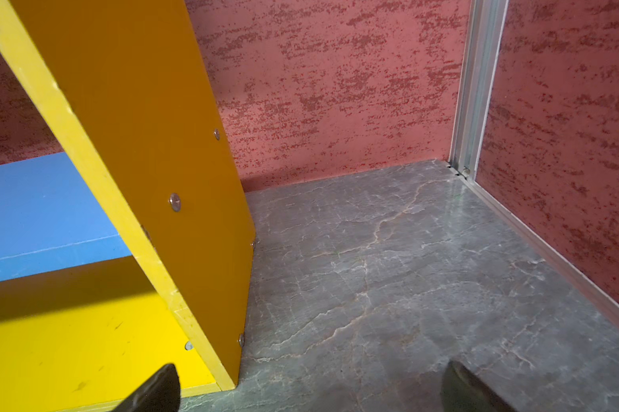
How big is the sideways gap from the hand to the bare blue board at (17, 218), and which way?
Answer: Close to 17.7 centimetres to the left.
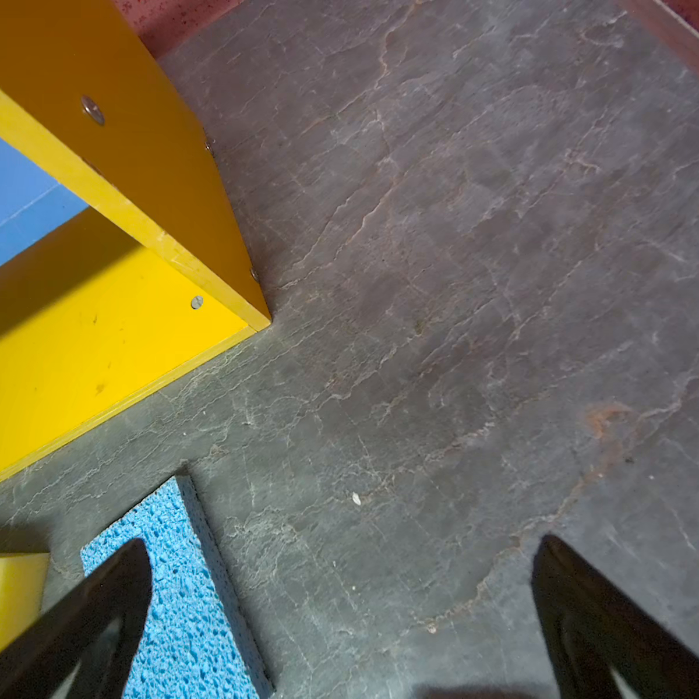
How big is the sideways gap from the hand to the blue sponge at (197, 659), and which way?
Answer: Close to 7.2 centimetres to the left.
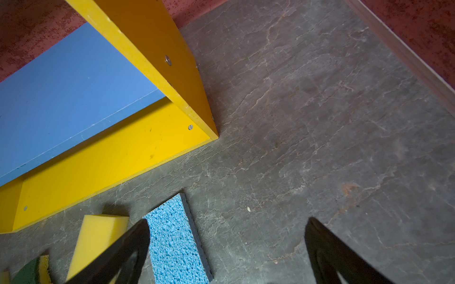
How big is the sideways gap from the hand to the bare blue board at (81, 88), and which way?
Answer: Close to 17.7 centimetres to the left.
